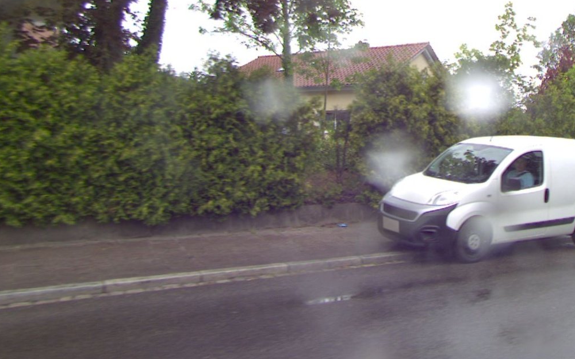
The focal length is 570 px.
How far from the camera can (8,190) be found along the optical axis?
8.60 meters

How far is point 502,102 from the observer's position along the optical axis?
12.6 meters

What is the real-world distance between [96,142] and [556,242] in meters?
7.23

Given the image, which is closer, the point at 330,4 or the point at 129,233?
the point at 129,233

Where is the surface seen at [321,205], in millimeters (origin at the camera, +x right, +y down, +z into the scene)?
(650, 462, 10472)

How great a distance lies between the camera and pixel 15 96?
834 cm

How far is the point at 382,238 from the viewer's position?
861 cm

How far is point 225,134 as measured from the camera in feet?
31.1

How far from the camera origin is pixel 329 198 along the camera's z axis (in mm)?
10557

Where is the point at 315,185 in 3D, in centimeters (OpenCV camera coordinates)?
(53, 10, 1050)

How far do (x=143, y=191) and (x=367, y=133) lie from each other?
3981mm

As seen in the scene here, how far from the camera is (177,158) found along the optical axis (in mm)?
9073

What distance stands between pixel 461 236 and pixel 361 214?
324 cm

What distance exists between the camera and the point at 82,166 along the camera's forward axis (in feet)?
28.9

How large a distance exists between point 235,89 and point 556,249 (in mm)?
5721

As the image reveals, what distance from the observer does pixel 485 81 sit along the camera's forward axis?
1251cm

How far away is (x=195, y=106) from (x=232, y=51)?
116 cm

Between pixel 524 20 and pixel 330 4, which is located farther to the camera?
pixel 524 20

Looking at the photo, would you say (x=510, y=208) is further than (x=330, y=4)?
No

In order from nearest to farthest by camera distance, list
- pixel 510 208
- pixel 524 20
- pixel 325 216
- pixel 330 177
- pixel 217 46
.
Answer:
pixel 510 208 < pixel 217 46 < pixel 325 216 < pixel 330 177 < pixel 524 20

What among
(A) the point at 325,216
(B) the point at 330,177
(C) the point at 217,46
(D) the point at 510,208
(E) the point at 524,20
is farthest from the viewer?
(E) the point at 524,20

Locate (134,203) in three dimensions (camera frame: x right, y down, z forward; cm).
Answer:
(-226, 33, 912)

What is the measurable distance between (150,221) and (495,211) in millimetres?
5294
